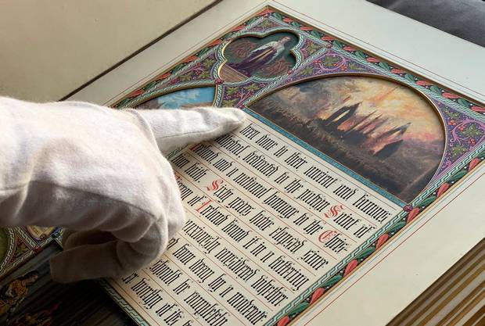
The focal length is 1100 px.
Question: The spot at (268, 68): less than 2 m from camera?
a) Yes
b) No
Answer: a)

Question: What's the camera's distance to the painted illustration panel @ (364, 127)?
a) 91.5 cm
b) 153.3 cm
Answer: a)

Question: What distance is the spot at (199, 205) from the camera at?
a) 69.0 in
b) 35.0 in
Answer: b)

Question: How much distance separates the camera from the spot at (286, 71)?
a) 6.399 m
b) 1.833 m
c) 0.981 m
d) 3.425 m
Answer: c)

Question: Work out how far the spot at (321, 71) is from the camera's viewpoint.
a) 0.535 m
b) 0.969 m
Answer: b)

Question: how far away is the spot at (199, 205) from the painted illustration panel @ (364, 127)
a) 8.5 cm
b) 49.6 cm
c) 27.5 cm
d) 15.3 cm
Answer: d)

